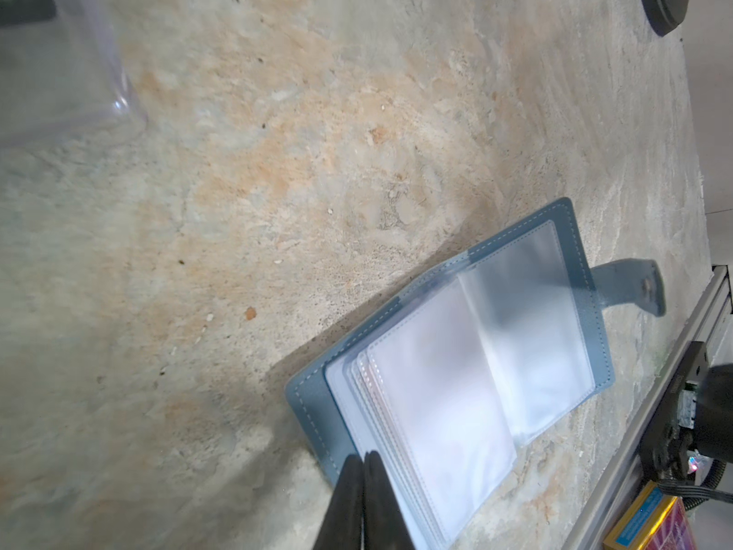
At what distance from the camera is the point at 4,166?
73mm

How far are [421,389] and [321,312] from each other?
0.049 meters

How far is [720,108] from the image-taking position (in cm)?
44.7

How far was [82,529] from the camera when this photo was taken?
0.243 feet

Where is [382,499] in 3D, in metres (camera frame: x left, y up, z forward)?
(-0.004, -0.050, 0.070)

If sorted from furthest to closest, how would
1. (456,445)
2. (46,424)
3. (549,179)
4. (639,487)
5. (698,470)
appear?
(698,470)
(639,487)
(549,179)
(456,445)
(46,424)

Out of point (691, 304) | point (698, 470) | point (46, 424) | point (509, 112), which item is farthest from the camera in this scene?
point (691, 304)

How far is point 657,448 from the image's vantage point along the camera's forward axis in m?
0.266

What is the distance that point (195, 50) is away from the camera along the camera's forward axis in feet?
0.324

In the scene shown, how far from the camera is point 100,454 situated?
0.254ft

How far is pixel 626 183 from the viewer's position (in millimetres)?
292

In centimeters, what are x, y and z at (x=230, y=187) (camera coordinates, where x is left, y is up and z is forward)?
(4.5, 2.6, 10.1)

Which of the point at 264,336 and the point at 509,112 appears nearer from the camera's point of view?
the point at 264,336

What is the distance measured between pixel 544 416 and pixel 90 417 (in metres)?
0.188

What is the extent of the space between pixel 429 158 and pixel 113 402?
14.8cm

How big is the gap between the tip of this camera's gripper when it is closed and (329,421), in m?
0.019

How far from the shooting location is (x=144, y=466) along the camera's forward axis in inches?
3.23

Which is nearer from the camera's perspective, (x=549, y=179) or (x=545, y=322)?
(x=545, y=322)

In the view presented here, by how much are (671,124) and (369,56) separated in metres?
0.433

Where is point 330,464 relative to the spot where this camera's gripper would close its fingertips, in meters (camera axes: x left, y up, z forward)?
(0.010, -0.007, 0.015)

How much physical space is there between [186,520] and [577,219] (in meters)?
0.278

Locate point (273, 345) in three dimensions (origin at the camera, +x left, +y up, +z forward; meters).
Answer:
(0.032, -0.023, 0.104)

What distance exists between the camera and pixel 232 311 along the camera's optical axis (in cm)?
9.8

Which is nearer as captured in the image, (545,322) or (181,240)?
(181,240)

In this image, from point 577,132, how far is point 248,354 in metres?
0.272

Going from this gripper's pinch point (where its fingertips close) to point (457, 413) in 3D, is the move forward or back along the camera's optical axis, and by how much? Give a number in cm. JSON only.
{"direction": "forward", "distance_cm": 3.9}

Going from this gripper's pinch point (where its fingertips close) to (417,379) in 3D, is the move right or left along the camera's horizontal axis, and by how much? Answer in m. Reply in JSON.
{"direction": "right", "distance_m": 0.022}
